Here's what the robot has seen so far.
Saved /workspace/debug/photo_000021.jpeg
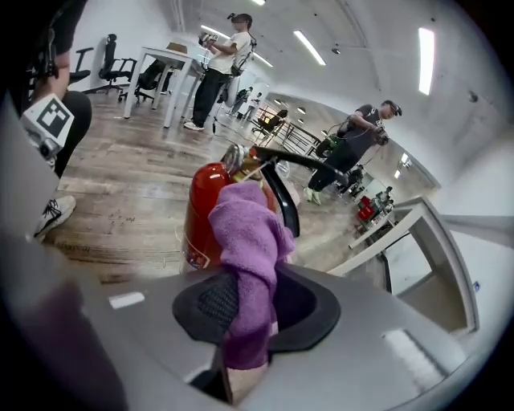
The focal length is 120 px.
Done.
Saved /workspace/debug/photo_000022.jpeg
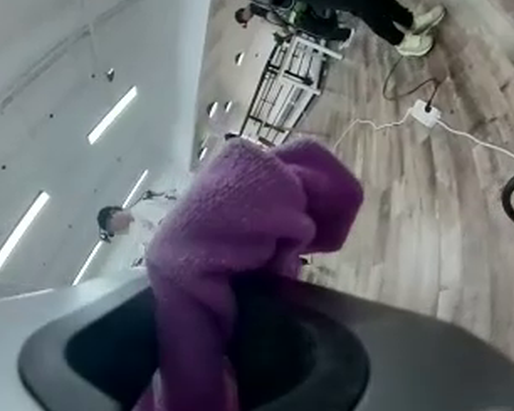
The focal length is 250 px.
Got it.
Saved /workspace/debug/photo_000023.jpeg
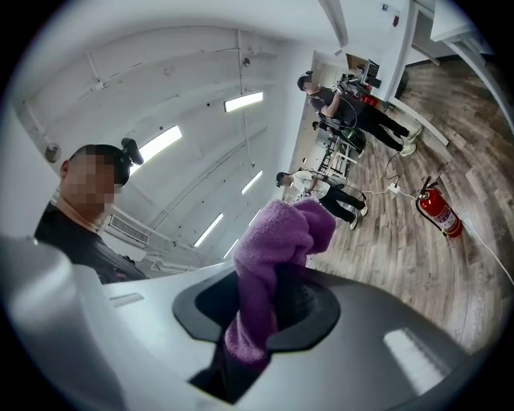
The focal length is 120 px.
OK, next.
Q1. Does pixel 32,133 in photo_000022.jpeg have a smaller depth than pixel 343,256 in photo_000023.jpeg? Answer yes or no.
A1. No

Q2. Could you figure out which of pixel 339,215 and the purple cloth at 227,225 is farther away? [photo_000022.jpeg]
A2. pixel 339,215

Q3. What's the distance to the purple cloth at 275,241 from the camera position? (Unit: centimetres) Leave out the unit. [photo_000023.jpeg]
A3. 8.5

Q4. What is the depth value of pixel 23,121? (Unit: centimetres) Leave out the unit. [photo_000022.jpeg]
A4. 239.9

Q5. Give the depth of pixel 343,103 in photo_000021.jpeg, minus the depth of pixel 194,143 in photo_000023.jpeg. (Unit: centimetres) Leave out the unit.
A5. 35.5

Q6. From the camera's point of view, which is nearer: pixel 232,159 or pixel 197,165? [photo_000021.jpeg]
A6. pixel 232,159

